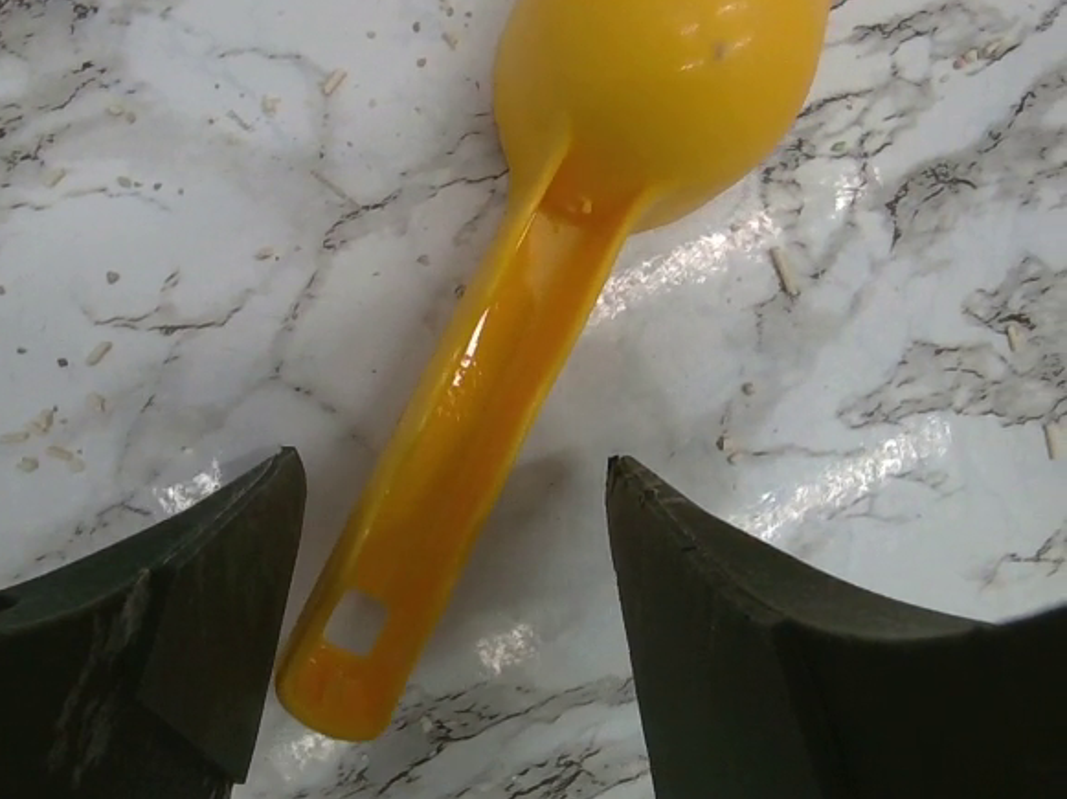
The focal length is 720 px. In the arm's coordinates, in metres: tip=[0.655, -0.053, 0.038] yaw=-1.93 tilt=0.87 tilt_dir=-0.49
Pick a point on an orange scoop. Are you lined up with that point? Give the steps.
Orange scoop: pixel (498, 318)
Going straight down, the gripper lands at: (453, 472)
Offset right in the picture: about 0.009 m
Offset up in the picture: about 0.031 m
Picture right, in the arm's axes = (cos(yaw), sin(yaw)) = (cos(-1.93), sin(-1.93)) = (-0.352, -0.936)
Picture up, in the arm's axes = (-sin(yaw), cos(yaw)) = (0.936, -0.352)
Move = offset right * picture right + offset up * picture up = 0.009 * (-0.352, -0.936) + 0.031 * (0.936, -0.352) = (0.026, -0.019) m
Goal = tip + move = (0.655, -0.053) + (0.026, -0.019) = (0.681, -0.072) m
Length of the move = sqrt(0.026^2 + (-0.019)^2) = 0.032 m
Lined up (within 0.02 m)? 0.032 >= 0.02, so no
